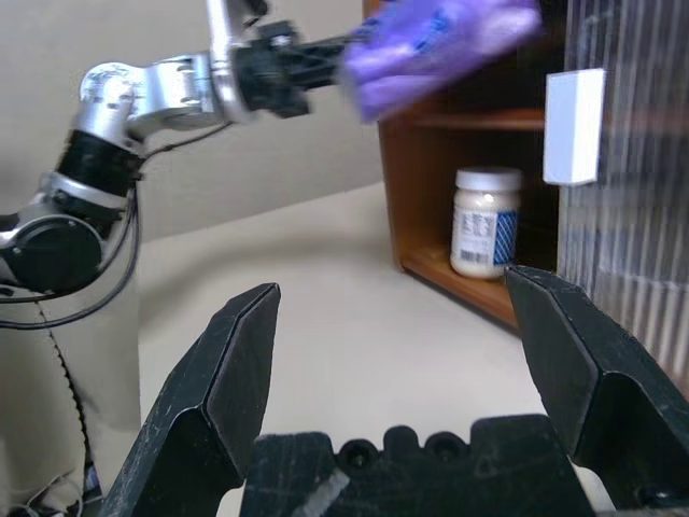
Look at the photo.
camera depth of the spot at 294,46 (mm) ... 327
depth reading for the spot at 530,435 (mm) ... 61
farther from camera (the spot at 287,88 vs the spot at 617,430) ... spot at 287,88
the spot at 641,467 z-depth (mm) ... 64
camera distance difference the spot at 216,70 vs the spot at 670,121 (mm) ... 123
